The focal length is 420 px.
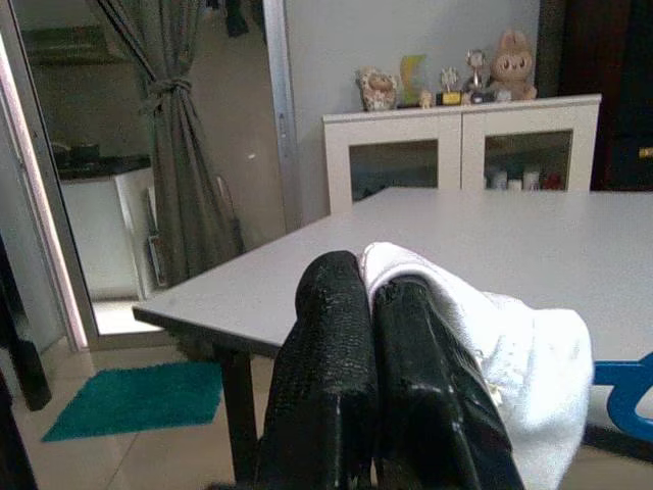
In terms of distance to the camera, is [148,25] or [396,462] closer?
[396,462]

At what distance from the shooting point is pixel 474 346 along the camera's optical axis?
8.7 cm

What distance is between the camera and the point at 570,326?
10.8cm

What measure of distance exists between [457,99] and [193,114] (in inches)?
33.39

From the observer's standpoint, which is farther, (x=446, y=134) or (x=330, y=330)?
(x=446, y=134)

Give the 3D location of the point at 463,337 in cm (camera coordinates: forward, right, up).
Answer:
(8.6, 2.8, -1.9)

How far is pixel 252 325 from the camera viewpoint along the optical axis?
0.36m

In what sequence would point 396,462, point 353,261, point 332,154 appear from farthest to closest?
point 332,154 > point 353,261 > point 396,462

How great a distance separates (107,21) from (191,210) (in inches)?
23.95

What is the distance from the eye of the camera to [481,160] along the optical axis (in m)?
1.12

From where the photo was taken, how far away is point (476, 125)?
1090 millimetres

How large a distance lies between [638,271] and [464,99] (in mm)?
1010

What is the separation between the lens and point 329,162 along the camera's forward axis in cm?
109.6

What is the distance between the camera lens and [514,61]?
4.310 feet

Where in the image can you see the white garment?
(481, 337)

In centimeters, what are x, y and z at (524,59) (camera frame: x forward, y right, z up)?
(131.0, 62.4, 59.2)

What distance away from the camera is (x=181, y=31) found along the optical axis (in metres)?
1.25

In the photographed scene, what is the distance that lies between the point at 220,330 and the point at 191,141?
42.94 inches
